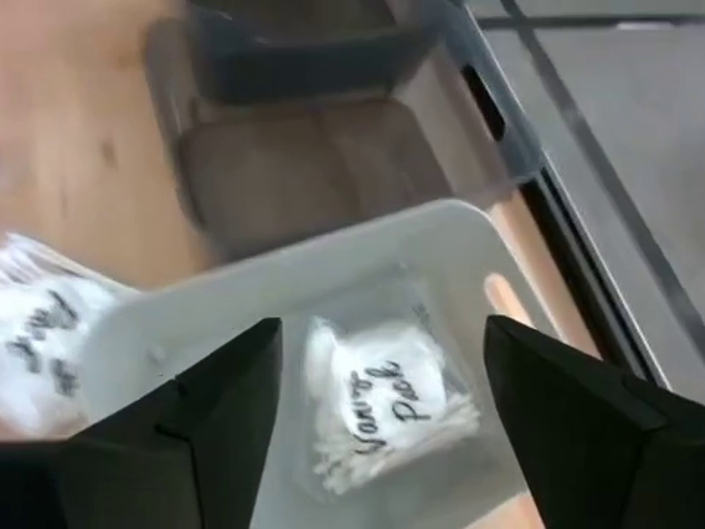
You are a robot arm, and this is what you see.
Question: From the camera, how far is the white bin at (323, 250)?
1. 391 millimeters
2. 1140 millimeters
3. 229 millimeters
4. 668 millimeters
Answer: 3

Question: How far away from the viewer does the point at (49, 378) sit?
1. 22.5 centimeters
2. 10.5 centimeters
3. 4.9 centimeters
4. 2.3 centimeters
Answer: 1

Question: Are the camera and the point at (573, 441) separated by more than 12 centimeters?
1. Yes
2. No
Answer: 2

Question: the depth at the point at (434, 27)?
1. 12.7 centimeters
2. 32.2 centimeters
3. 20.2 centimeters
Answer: 2

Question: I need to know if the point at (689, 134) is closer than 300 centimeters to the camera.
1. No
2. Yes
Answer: 2

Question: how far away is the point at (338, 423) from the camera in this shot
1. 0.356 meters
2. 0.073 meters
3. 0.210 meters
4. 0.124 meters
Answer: 3

